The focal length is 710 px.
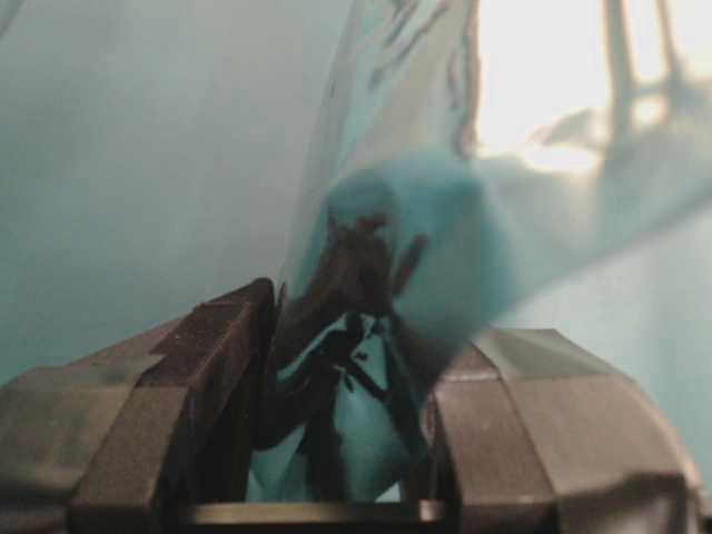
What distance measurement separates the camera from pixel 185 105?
0.637 ft

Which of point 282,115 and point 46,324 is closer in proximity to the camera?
point 46,324

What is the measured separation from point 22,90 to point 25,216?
42 millimetres

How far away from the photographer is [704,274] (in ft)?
0.65

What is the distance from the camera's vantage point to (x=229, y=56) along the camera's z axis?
0.21 metres

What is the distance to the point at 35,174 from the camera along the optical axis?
17.1 centimetres

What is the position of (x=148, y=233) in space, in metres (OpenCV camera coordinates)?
(-0.046, -0.007, 0.169)

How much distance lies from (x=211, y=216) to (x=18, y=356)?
5.4 centimetres

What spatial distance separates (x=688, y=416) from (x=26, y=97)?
18.5 cm

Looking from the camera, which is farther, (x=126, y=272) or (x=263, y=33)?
(x=263, y=33)

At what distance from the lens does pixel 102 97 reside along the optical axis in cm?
18.9

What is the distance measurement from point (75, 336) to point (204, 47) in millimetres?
99

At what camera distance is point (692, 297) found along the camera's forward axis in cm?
19.0

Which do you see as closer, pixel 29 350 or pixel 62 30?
pixel 29 350

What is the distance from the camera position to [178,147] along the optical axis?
185mm

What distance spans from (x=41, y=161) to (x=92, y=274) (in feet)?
0.12

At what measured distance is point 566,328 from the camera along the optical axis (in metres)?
0.19

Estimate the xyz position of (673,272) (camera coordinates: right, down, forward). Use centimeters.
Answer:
(9.2, 0.2, 19.6)

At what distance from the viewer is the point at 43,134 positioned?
178 mm

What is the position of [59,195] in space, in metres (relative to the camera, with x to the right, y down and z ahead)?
(-0.068, -0.016, 0.170)

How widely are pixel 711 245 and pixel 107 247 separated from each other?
0.17 m
